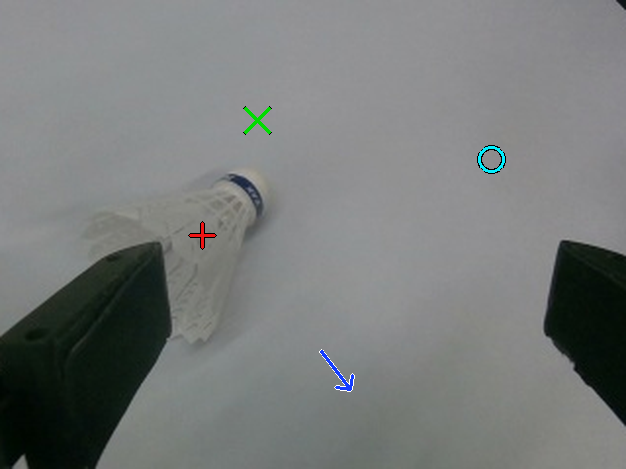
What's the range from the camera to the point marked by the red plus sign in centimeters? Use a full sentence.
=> From where the picture was taken, the point marked by the red plus sign is about 16.5 centimetres away.
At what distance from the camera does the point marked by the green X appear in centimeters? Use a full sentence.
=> The distance between the lens and the point marked by the green X is 23.7 centimetres.
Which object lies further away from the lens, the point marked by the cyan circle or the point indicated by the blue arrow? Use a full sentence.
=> Measured from the camera, the farther of the point marked by the cyan circle and the point indicated by the blue arrow is the point marked by the cyan circle.
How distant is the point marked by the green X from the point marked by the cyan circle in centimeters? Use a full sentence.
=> From the point marked by the cyan circle to the point marked by the green X it is 15.5 centimetres.
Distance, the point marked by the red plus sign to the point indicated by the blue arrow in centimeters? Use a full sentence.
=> In the real scene, the point marked by the red plus sign and the point indicated by the blue arrow are separated by 9.8 centimetres, point to point.
